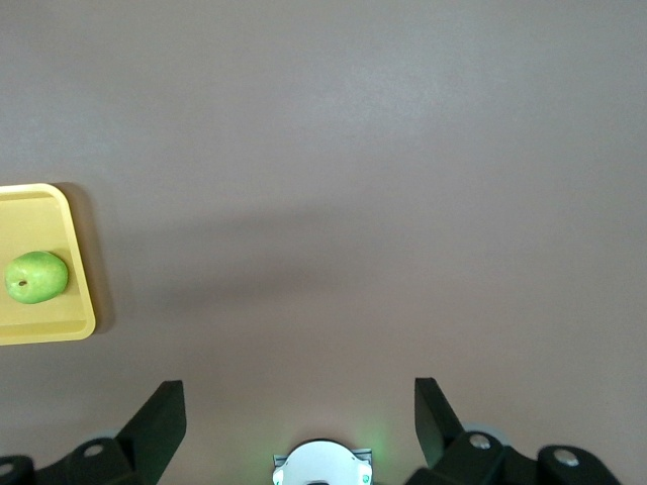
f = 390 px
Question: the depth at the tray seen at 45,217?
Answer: around 24.6 in

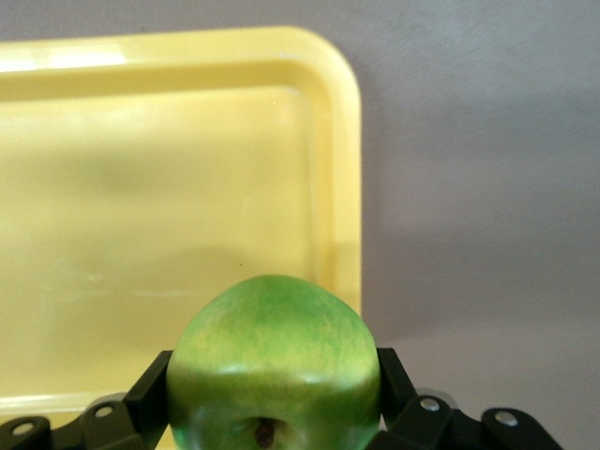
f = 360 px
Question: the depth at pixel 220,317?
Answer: around 5.0 in

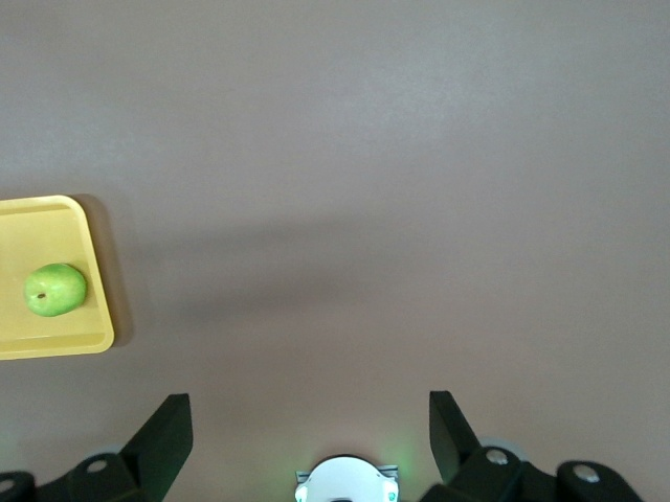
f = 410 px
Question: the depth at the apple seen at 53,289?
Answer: around 23.8 in

